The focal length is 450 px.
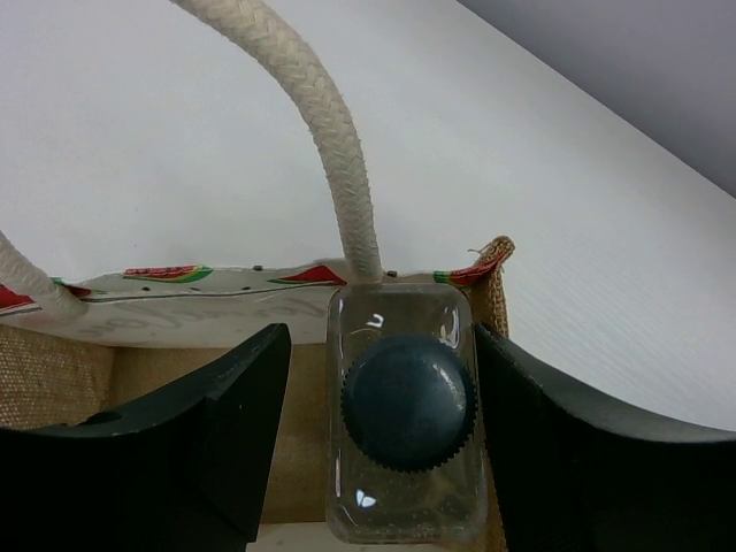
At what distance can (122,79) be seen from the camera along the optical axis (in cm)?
35.6

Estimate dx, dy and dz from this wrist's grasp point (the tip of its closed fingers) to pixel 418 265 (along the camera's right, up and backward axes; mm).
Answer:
(30, 27, -165)

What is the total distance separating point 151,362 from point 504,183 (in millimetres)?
275

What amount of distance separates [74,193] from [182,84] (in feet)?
0.389

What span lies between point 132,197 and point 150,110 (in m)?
0.076

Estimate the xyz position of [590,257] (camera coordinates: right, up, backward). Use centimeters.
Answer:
(15.5, 1.4, -32.1)

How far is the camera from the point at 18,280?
0.449 feet

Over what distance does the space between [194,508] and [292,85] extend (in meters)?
0.083

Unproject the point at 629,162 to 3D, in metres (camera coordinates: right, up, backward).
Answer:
(0.199, 0.089, -0.347)

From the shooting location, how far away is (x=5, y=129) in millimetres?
338

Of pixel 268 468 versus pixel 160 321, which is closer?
pixel 268 468

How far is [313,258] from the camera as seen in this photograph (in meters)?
0.314

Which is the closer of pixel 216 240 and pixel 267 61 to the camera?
pixel 267 61

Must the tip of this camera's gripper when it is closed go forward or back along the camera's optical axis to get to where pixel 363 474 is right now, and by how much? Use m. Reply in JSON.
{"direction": "back", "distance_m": 0.029}

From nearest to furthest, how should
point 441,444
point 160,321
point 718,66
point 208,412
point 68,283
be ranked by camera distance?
point 208,412 < point 441,444 < point 68,283 < point 160,321 < point 718,66

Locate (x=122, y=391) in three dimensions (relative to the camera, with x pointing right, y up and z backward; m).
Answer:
(-0.156, -0.071, -0.277)

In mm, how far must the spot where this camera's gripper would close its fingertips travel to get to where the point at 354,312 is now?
14

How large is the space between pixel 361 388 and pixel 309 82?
7.2cm

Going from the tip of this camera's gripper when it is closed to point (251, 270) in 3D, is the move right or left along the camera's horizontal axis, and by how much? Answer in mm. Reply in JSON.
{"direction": "left", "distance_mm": 42}

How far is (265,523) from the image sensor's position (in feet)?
0.851

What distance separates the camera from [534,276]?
12.40 inches

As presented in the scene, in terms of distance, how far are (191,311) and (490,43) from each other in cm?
33.5

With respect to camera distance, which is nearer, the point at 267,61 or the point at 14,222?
the point at 267,61

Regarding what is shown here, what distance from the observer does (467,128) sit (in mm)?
352

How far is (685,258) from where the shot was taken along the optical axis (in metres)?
0.323

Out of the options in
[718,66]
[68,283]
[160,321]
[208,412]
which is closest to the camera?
[208,412]

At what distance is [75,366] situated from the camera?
22.7cm
